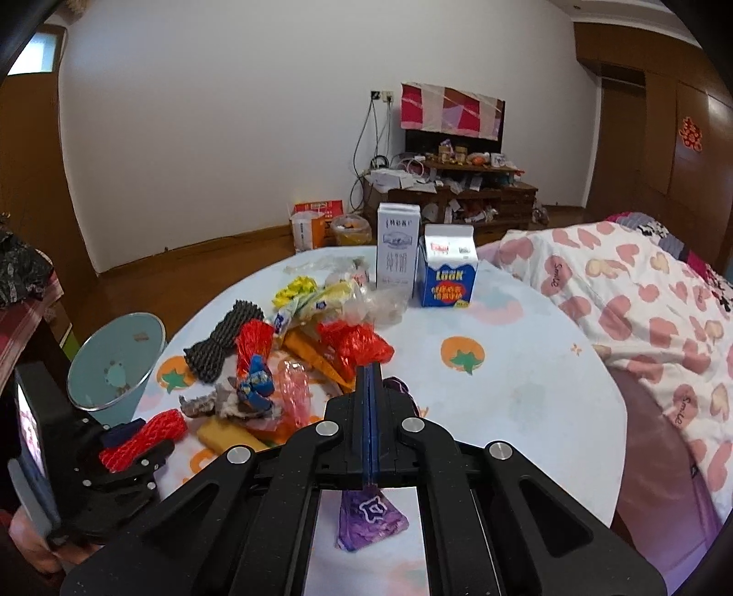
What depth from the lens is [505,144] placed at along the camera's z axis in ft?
7.018

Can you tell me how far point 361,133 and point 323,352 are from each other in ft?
6.486

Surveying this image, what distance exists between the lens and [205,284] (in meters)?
1.586

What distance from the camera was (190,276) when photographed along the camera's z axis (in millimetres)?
1674

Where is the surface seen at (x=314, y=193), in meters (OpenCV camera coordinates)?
(-0.365, -0.801, 1.995)

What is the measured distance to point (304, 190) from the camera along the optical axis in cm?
196.2

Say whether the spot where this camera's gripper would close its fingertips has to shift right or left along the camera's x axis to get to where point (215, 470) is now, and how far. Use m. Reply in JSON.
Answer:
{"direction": "left", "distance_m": 0.041}

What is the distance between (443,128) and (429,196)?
1.978ft

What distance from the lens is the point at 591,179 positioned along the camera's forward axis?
108.15 inches

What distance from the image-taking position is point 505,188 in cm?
194.1

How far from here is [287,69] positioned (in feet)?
4.543

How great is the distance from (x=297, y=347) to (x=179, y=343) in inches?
6.88

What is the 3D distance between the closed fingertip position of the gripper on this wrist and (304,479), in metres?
0.073

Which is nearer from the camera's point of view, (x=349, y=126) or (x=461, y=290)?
(x=461, y=290)

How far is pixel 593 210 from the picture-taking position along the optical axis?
112.69 inches

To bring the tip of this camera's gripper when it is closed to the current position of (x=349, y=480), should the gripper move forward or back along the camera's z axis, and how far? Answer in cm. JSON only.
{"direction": "back", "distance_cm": 6.3}

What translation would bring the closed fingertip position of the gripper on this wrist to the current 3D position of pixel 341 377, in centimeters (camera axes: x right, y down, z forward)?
(-2.2, 3.9, 14.1)

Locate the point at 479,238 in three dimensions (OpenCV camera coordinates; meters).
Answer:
(0.907, -0.483, 2.039)

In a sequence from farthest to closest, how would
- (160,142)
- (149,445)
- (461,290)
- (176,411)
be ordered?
(160,142) → (461,290) → (176,411) → (149,445)

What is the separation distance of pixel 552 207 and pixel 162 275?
413.5 cm

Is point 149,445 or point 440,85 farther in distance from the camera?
point 440,85

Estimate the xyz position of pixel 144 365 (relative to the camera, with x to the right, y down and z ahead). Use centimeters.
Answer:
(-44.2, 13.0, 43.6)

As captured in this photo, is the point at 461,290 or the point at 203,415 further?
the point at 461,290

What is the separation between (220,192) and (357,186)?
103.9 centimetres

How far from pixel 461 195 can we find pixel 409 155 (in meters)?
0.475

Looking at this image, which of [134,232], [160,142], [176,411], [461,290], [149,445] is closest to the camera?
[149,445]

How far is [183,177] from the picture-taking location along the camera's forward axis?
5.188ft
